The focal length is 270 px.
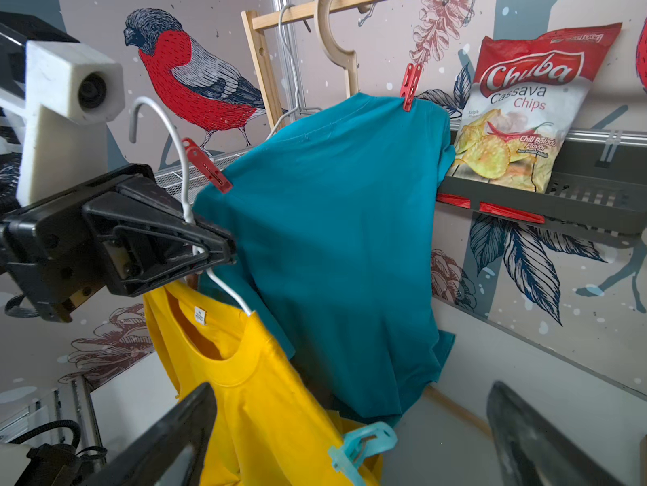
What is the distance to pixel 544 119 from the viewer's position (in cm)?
36.0

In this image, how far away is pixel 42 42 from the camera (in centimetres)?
13.8

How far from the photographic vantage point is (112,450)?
0.55 meters

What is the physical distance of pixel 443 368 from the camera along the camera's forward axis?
1.838 ft

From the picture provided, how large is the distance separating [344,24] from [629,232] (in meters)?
0.67

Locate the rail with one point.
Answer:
(607, 138)

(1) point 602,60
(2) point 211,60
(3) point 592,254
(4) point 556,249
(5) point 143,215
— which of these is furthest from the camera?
(2) point 211,60

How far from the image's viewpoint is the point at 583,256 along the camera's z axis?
1.583 feet

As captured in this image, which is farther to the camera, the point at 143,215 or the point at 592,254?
the point at 592,254

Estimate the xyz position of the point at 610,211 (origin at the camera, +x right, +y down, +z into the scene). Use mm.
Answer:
(347, -36, 295)

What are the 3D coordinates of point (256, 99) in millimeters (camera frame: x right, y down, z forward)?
(-181, -374, 777)

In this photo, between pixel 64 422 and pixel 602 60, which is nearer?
pixel 602 60

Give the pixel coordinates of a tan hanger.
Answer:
[335,50]

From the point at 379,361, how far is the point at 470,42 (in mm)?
591

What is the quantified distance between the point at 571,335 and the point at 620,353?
0.08 metres

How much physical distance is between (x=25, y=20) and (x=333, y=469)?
0.28 m

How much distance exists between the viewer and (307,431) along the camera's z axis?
18.7cm

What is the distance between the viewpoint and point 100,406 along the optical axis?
0.63 meters

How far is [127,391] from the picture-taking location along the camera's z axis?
0.65 meters
